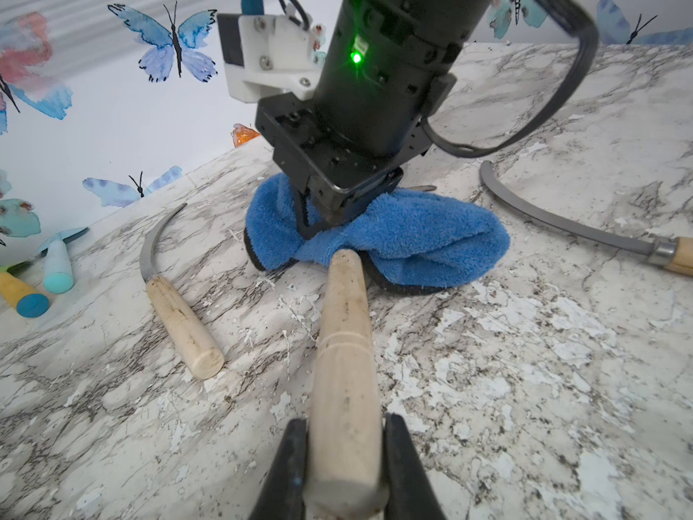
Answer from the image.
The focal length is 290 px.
<question>How far into the scene is the marble counter at 543,406, counting from the camera?</question>
<answer>About 0.16 meters.</answer>
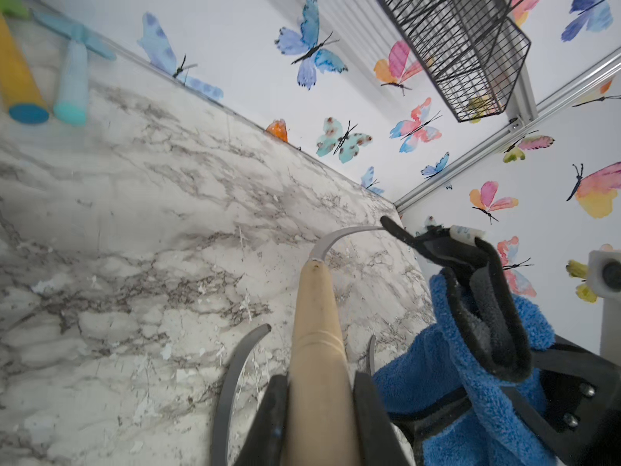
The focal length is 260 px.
<question>How far into the scene is the held sickle at 315,322, counting from the camera?</question>
<answer>About 0.11 meters.</answer>
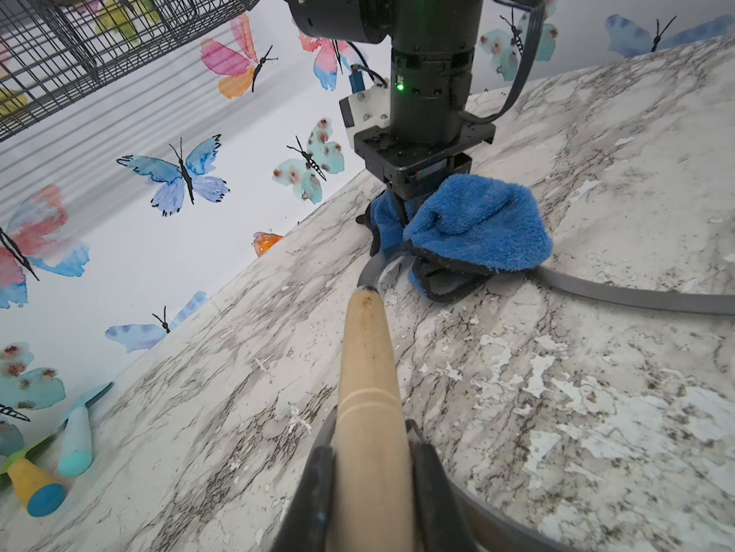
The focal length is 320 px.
<question>How far into the scene is the grey blade at 376,269, counting from the camera?</question>
<answer>About 0.30 meters.</answer>
